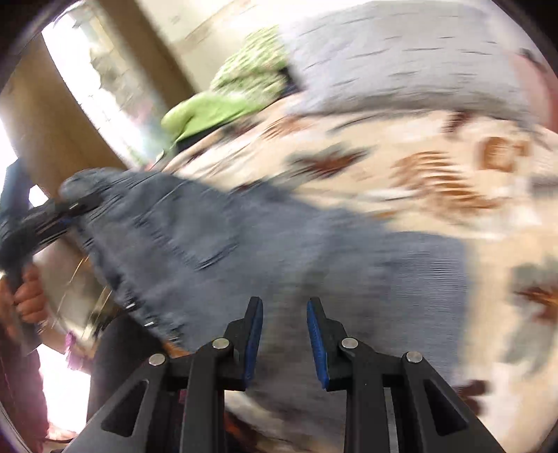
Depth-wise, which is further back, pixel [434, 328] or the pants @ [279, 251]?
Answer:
the pants @ [279, 251]
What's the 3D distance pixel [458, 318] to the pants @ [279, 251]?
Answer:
about 0.168 metres
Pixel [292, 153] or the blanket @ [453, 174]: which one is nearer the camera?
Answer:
the blanket @ [453, 174]
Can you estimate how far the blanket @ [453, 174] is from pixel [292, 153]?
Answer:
about 0.272 metres
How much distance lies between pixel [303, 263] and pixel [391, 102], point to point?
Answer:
about 0.412 metres
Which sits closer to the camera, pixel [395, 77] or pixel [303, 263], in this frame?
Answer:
pixel [303, 263]
